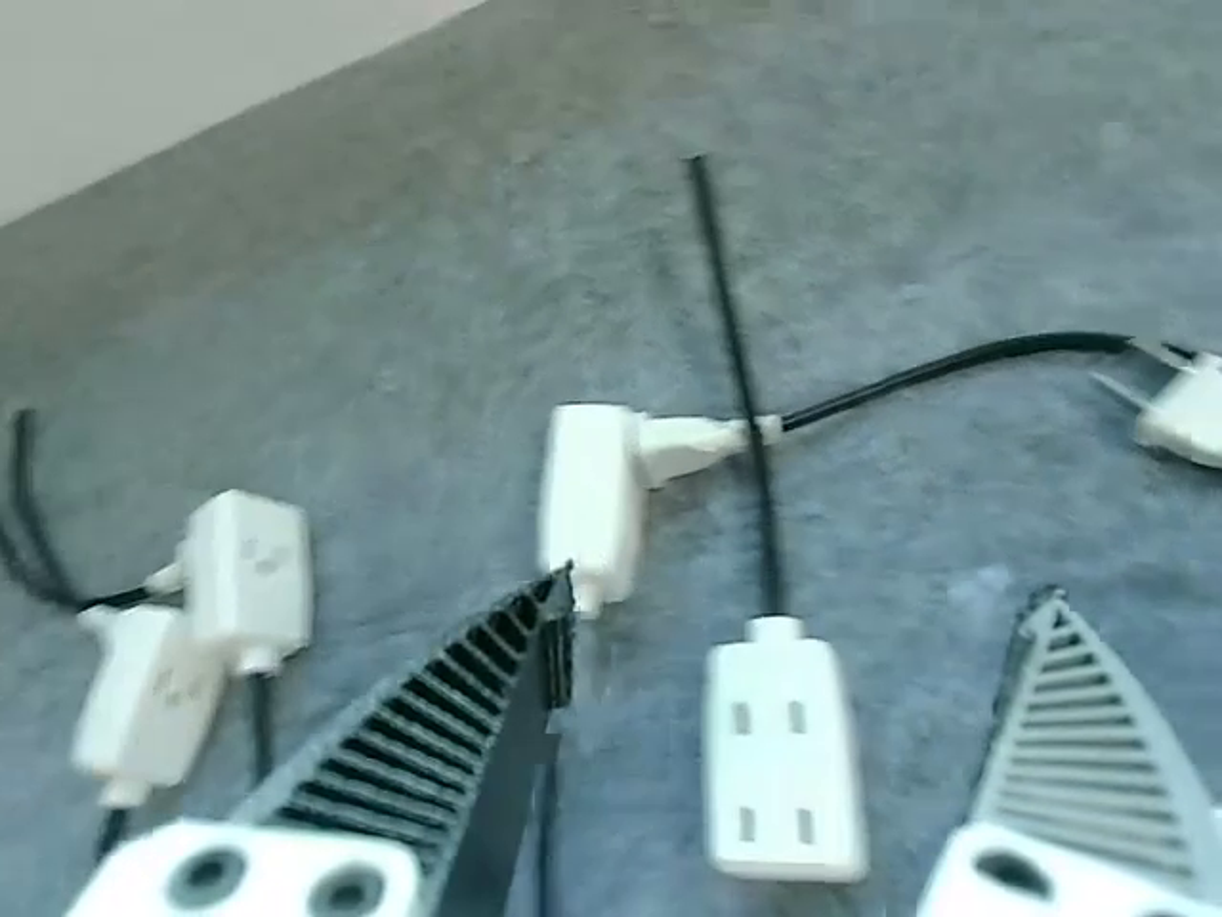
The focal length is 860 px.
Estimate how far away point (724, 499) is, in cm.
26.2
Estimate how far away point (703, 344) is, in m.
0.30
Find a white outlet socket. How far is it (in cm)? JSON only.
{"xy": [774, 757], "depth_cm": 20.0}
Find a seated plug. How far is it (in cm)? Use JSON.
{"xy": [697, 444], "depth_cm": 26.5}
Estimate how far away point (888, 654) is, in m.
0.22
